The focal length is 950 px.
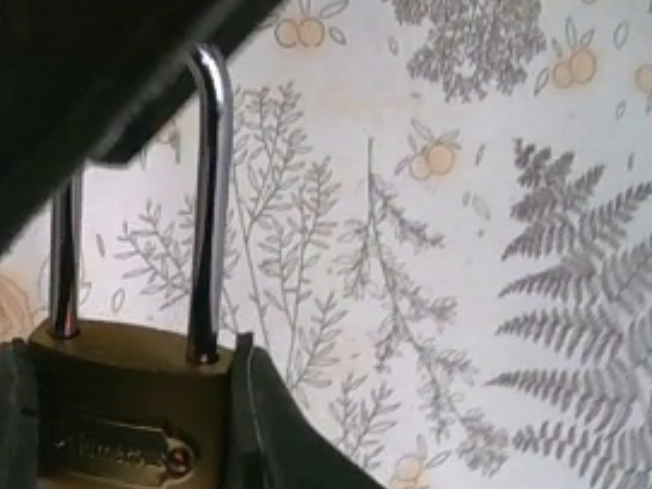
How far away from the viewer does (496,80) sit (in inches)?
13.15

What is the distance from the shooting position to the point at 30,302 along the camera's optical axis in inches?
11.53

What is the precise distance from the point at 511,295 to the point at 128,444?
8.95 inches

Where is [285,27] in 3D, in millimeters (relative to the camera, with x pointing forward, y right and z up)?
(313, -14, 71)

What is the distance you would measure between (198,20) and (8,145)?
0.021 m

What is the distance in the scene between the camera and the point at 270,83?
313 mm

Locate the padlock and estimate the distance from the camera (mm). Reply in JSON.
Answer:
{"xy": [128, 446], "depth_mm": 129}

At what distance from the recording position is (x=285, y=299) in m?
0.316

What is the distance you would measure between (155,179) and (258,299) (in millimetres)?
52

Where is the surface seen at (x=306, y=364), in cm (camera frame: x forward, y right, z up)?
(31.9, -0.7, -4.0)

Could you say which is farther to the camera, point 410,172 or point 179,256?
point 410,172

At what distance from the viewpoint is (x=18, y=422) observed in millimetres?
104

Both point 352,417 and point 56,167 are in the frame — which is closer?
point 56,167

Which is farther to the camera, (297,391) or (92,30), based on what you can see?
(297,391)

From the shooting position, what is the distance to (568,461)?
0.346 metres

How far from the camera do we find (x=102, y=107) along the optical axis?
0.257ft

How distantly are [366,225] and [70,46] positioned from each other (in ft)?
0.818

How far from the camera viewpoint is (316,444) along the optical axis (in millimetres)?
103
